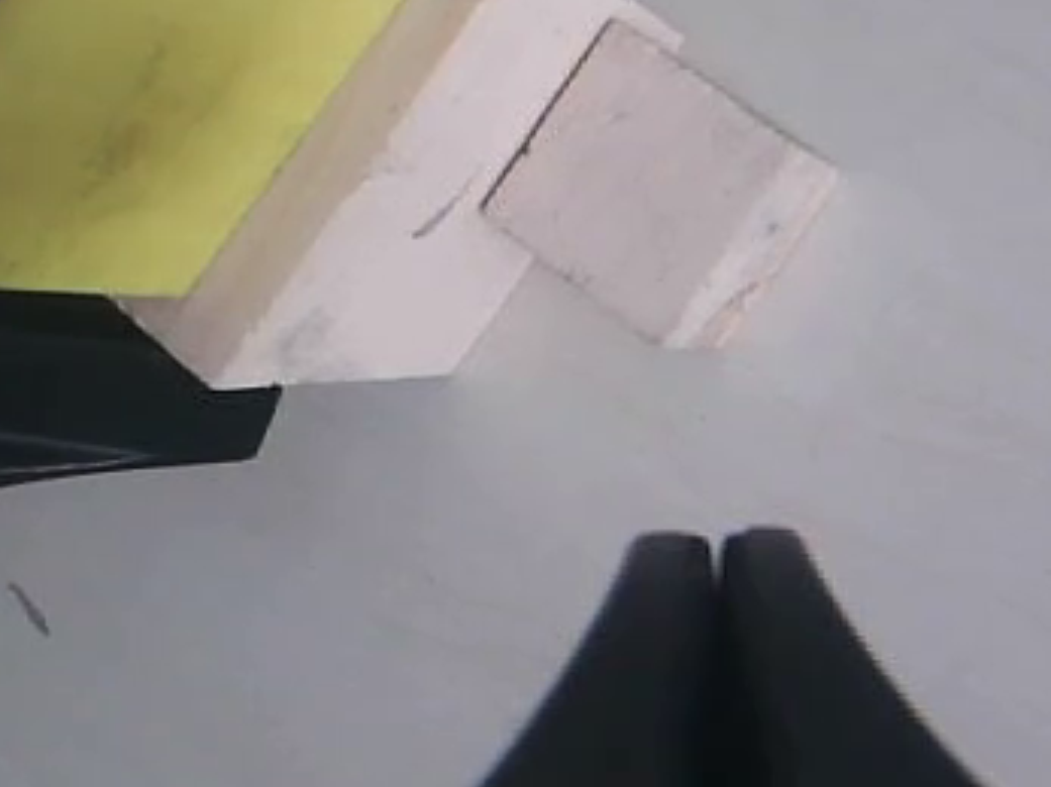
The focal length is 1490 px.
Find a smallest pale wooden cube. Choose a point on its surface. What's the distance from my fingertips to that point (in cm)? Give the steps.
Where the fingertips would meet: pixel (717, 646), depth ≈ 12.0 cm
Smallest pale wooden cube: pixel (649, 177), depth ≈ 23.9 cm
Ahead = object depth − fingertip depth = 23.9 − 12.0 = 11.9 cm
Right of the fingertips ≈ -0.9 cm
Down from the fingertips ≈ -4.2 cm
Distance = √(ahead² + right² + down²) = √(11.9² + (-0.9)² + (-4.2)²) = 12.7 cm
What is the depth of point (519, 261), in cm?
27.7
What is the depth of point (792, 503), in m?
0.27
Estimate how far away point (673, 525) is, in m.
0.28
